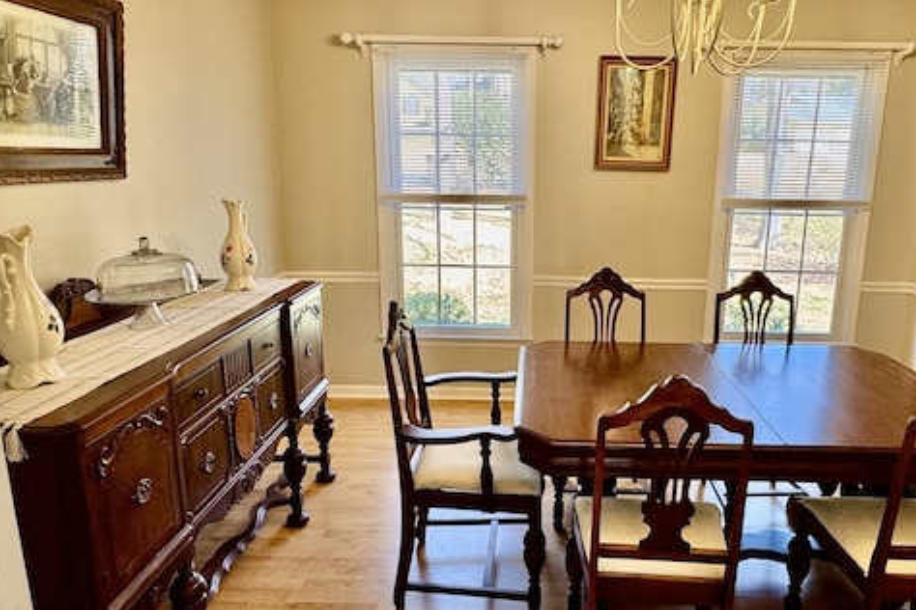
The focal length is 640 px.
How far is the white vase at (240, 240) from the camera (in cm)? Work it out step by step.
Edge pixels: (238, 200), (238, 291)
Actual size ≈ 36.5 cm
Size in the image = 291 - 200 = 91 px
Distance from the camera = focal length · actual size / size in the image = 640 · 36.5 / 91 = 256.7 cm
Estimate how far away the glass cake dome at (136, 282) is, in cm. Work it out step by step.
Edge pixels: (86, 299), (199, 276)
Actual size ≈ 36.7 cm
Size in the image = √((199 - 86)² + (299 - 276)²) = 115 px
Distance from the camera = focal length · actual size / size in the image = 640 · 36.7 / 115 = 204.2 cm
